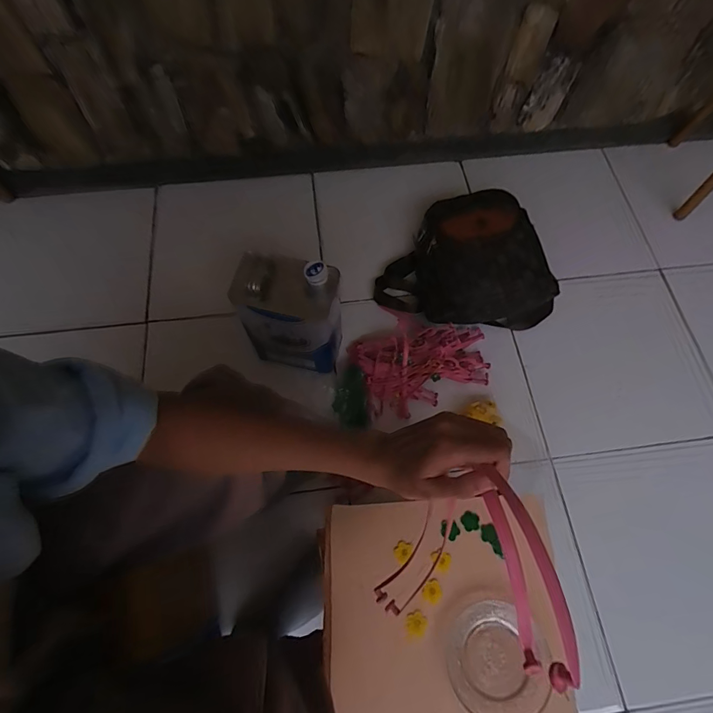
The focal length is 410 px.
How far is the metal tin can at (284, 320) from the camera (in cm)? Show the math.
Edges: (284, 256), (284, 365)
Physical span ≈ 19.3 cm
Apparent span = 365 − 256 = 109 px
Distance = focal length × physical span ÷ apparent span = 410 × 19.3 ÷ 109 = 72.6 cm
